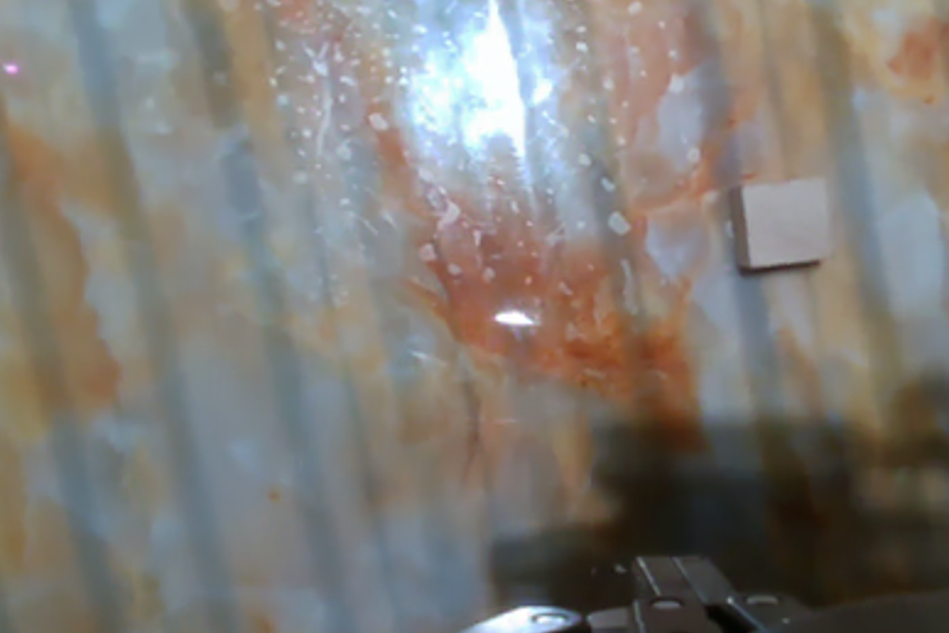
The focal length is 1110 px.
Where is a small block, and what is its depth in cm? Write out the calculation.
Location: (781, 209)
Endpoints: (736, 224), (830, 224)
Size in pixels = 830 - 736 = 94 px
Real size ~ 3.3 cm
Depth = focal length * real size / size in pixels = 1110 * 3.3 / 94 = 39.0 cm
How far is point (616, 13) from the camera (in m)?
0.416
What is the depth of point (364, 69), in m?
0.421
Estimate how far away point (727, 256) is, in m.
0.422
